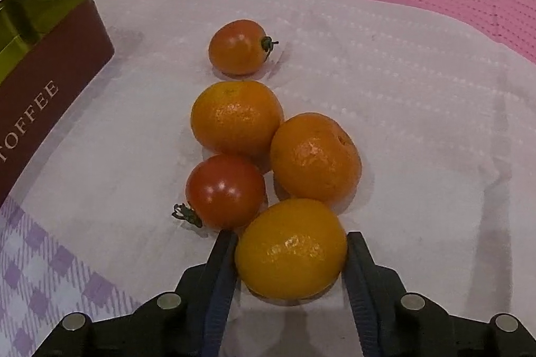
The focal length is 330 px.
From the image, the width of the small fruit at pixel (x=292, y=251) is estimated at 0.039 m.
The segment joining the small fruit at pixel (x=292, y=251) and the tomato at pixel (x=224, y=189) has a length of 0.035 m.
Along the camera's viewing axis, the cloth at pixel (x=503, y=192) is 0.138 m out.
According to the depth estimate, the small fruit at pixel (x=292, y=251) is 0.101 m from the camera.
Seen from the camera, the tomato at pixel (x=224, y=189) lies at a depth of 0.119 m.
